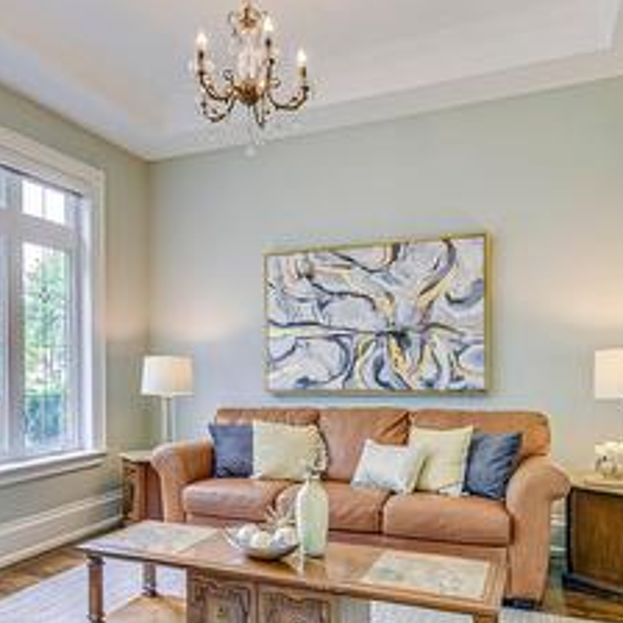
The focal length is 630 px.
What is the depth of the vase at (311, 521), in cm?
242.2
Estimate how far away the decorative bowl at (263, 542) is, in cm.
235.5
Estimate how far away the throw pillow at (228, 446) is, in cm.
398.6
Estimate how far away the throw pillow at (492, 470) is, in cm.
330.7
